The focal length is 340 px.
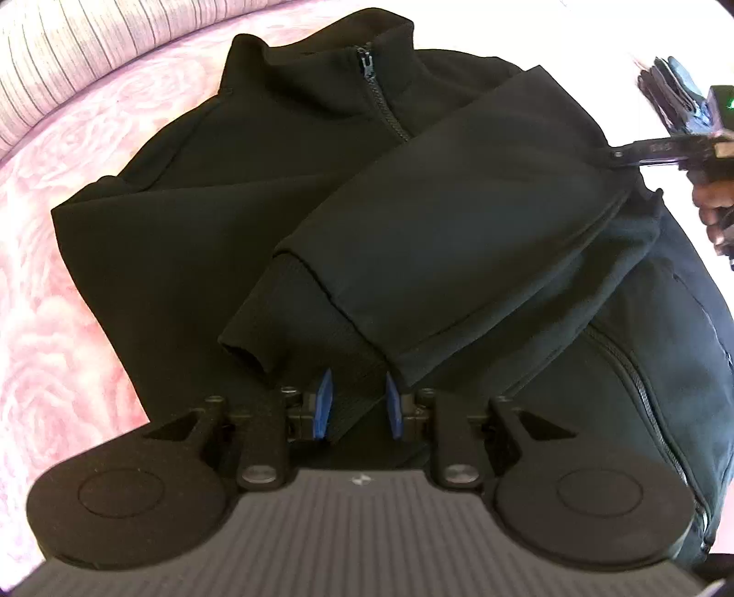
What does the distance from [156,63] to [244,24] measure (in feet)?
0.384

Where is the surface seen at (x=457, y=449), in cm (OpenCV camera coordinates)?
(2.2, 3.3, 7.2)

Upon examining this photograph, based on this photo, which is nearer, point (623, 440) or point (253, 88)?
point (623, 440)

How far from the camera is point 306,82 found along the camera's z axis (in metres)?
0.229

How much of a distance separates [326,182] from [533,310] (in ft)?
0.492

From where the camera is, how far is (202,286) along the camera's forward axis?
17.7 cm

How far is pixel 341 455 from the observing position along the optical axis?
158 mm

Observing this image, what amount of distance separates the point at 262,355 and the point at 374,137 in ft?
0.568

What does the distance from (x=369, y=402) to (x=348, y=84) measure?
23.4cm

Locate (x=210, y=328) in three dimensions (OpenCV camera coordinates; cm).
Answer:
(-7.9, 1.4, 16.9)

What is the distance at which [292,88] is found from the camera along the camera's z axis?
0.232 m

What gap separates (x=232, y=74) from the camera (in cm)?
23.9

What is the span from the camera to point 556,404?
17.7 cm

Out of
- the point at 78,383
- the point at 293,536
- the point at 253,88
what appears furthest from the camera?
the point at 253,88

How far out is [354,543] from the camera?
0.148ft

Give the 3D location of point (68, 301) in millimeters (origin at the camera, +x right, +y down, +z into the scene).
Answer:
(-185, 0, 161)

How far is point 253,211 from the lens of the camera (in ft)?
0.632

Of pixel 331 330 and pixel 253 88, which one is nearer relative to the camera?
pixel 331 330

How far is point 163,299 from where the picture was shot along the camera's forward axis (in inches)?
6.66

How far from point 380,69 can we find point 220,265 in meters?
0.207

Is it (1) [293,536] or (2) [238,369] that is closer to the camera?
(1) [293,536]

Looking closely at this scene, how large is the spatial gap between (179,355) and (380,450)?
0.112 meters

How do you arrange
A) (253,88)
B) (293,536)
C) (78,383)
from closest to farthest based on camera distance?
(293,536)
(78,383)
(253,88)
